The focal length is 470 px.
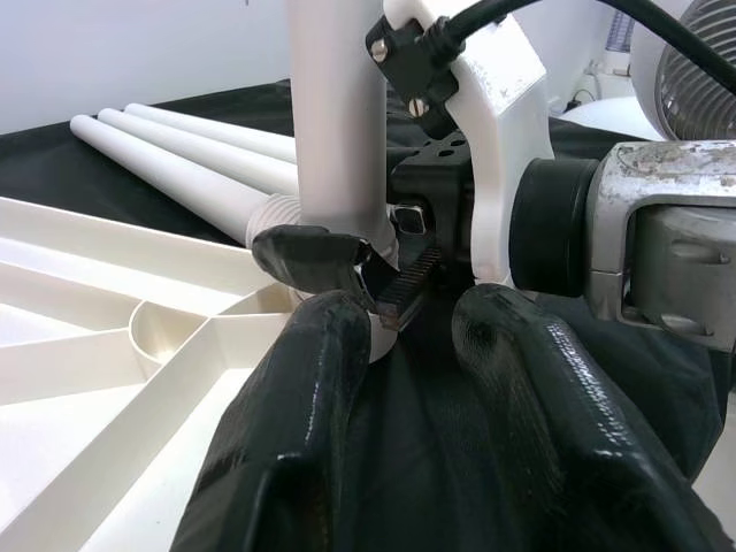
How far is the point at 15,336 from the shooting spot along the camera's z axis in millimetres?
221

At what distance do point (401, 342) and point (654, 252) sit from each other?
0.12m

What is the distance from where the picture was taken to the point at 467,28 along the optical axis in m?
0.12

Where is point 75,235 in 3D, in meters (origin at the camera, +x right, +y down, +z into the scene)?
(-0.179, -0.022, 0.274)

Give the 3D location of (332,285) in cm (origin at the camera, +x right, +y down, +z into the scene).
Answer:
(-1.5, 0.5, 16.7)

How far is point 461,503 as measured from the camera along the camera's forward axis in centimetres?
15.8

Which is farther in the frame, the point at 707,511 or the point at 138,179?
the point at 138,179

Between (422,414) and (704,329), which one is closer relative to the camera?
(704,329)

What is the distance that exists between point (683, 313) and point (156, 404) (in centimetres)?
17.7

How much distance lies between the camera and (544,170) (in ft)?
0.48

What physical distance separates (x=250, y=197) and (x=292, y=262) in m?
0.12

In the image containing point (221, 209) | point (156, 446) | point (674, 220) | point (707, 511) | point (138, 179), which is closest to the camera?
point (707, 511)

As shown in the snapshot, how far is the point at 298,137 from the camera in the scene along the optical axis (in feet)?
0.59

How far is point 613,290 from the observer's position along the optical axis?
0.14 metres

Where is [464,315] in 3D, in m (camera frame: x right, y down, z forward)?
(0.018, 0.009, 0.093)

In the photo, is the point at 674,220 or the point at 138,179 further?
the point at 138,179

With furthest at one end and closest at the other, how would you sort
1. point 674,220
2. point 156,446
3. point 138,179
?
point 138,179 → point 156,446 → point 674,220

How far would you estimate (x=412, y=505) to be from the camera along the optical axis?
15.7cm

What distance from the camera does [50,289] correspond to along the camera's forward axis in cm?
23.4

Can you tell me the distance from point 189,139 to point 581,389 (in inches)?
15.99

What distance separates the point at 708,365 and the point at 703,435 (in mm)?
42

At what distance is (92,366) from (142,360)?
0.02 meters

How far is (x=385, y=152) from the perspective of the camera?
0.19 metres
